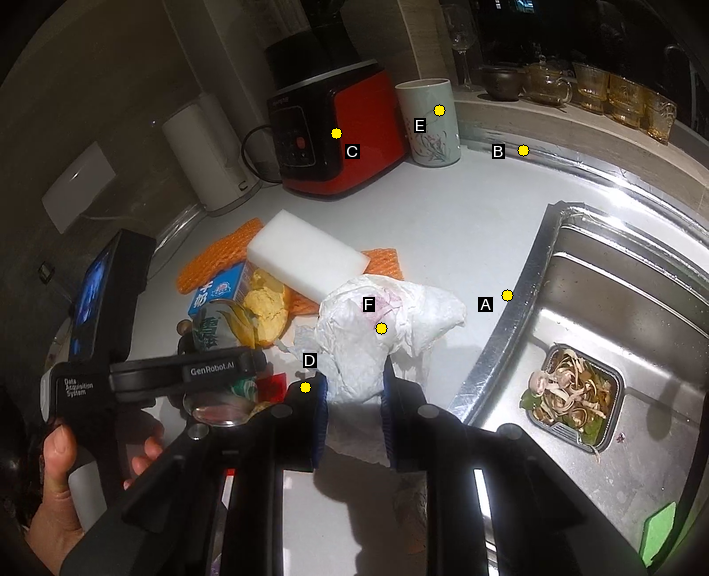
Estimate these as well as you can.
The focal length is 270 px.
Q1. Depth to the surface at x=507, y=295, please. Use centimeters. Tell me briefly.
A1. 21.8 centimetres, roughly.

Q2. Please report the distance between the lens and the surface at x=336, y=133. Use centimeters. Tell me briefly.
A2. Estimated at 33.4 centimetres.

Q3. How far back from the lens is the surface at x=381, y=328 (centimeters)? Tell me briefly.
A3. 13.1 centimetres from the camera.

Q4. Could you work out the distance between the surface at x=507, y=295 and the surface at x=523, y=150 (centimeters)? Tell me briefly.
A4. Close to 29.9 centimetres.

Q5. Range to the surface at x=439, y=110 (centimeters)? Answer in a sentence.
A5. The surface at x=439, y=110 sits about 31.6 centimetres away.

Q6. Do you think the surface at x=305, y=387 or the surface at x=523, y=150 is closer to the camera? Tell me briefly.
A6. The surface at x=305, y=387, I think.

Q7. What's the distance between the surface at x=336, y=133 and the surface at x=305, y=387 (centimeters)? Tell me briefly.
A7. Just about 35.0 centimetres.

